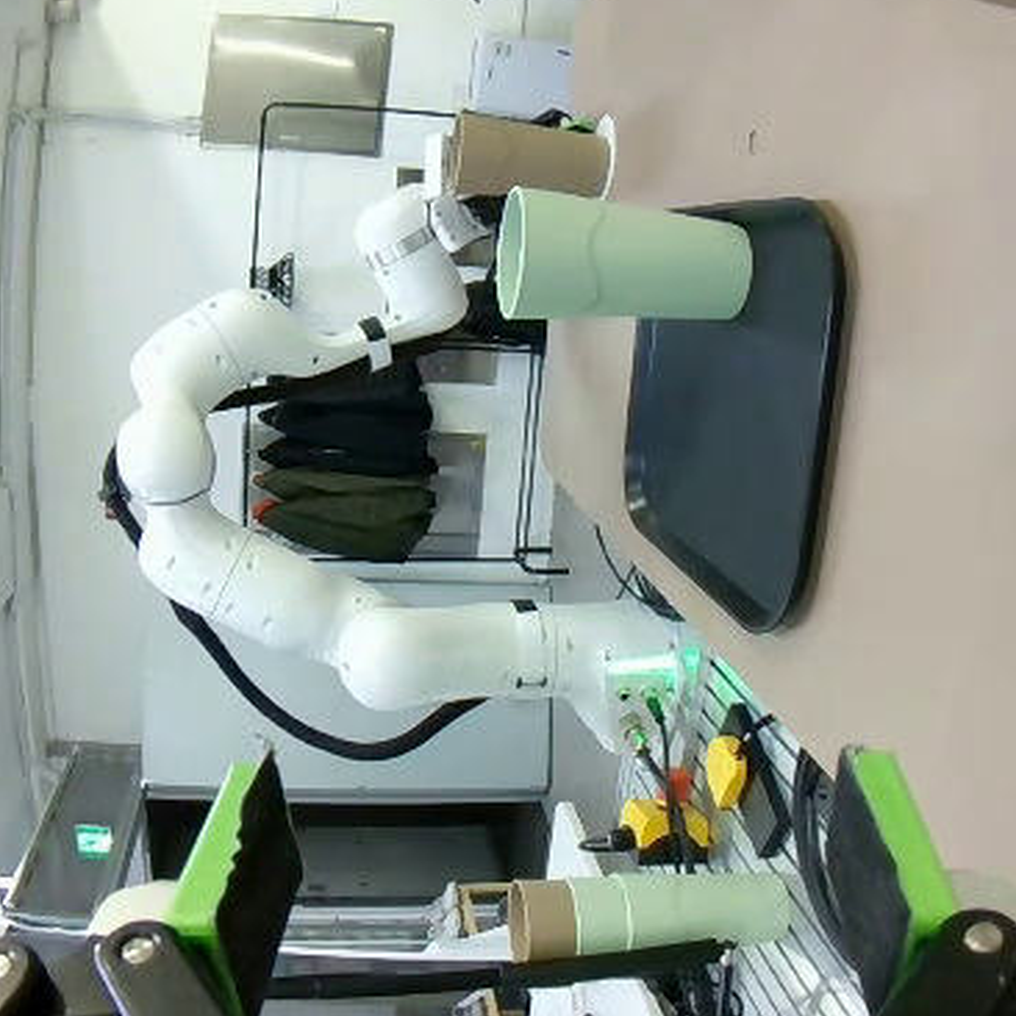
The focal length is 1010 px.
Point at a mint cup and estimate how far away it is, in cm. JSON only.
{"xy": [576, 256], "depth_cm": 60.5}
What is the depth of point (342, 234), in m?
3.933
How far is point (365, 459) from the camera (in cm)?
430.9
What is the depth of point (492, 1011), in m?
2.999
